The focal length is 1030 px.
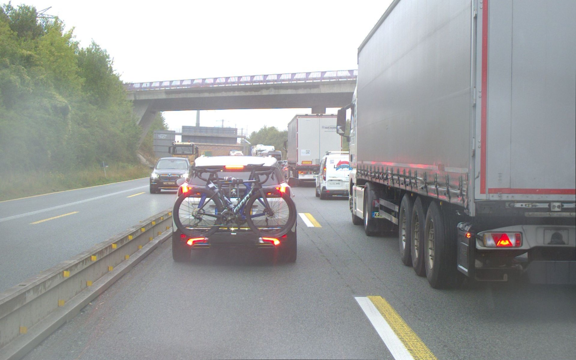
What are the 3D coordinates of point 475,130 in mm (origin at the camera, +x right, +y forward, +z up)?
(1701, 9212, 408)

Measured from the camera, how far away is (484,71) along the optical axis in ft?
30.0

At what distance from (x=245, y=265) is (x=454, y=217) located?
5.10 meters

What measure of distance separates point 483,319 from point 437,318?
629 millimetres

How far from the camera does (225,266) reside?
13608 millimetres

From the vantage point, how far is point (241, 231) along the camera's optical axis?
1367 centimetres

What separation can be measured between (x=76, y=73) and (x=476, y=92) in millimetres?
67690

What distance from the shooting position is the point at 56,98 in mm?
61249

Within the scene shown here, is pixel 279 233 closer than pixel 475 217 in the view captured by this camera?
No

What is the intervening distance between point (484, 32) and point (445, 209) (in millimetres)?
1590

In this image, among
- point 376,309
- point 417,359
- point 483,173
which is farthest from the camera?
point 376,309

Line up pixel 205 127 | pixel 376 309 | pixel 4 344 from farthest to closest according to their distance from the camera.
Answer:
pixel 205 127, pixel 376 309, pixel 4 344

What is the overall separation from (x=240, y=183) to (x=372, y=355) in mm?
5897

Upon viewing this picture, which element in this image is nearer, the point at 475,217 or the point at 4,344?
the point at 4,344

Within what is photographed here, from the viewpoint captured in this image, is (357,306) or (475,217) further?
(357,306)

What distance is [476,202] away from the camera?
30.1ft

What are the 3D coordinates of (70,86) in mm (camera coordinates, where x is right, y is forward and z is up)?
(-15637, 74469, 6492)

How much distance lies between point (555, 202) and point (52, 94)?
175ft

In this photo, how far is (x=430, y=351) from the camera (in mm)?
8295

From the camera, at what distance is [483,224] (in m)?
9.18

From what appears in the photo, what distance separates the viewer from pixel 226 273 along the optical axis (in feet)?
44.8

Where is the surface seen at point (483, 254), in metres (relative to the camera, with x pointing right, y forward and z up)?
(1.78, 9.25, -0.70)

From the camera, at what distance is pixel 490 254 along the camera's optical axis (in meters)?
9.20
